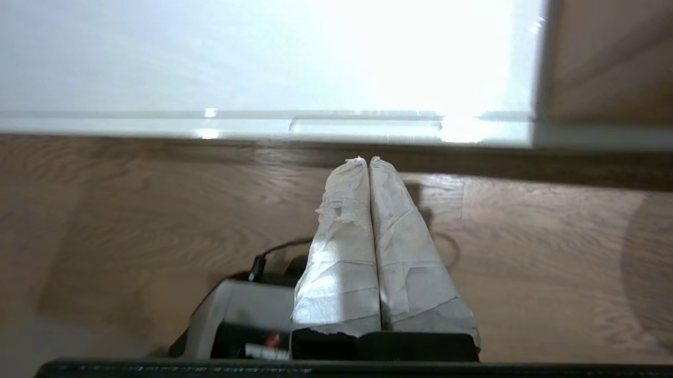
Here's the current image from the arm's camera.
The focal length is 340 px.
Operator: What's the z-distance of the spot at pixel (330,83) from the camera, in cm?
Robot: 28.3 cm
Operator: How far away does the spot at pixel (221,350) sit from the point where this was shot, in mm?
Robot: 753 mm
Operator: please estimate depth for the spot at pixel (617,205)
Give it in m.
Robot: 0.739 m
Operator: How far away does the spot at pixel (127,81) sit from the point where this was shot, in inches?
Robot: 13.5 in
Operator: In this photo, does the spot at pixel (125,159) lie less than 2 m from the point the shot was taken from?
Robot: Yes
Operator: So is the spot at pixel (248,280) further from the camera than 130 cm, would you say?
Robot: No
